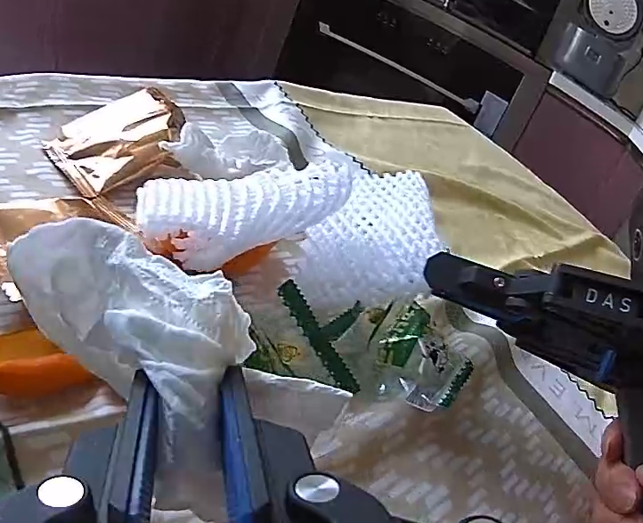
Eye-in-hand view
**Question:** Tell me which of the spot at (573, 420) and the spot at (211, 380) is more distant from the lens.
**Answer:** spot at (573, 420)

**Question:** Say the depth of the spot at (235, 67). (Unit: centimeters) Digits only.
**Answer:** 165.6

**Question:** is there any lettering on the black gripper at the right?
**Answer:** yes, it has the letters das on it.

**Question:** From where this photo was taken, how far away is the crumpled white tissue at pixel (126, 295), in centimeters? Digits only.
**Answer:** 11.5

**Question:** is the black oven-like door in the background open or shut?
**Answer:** shut

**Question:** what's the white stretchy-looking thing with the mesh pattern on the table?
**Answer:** it's foam netting, like the kind used to protect fruit.

